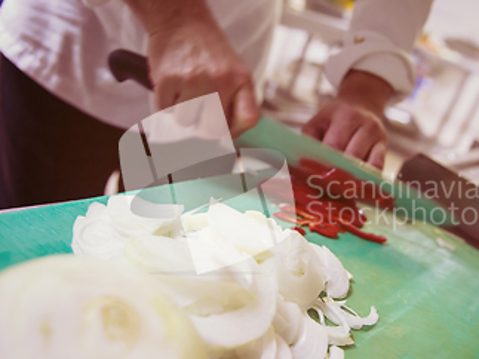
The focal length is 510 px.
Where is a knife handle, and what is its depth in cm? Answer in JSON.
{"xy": [129, 67], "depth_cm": 43.9}
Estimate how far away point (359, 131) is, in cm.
50.0
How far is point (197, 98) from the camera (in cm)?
36.2
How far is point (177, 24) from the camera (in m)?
0.363
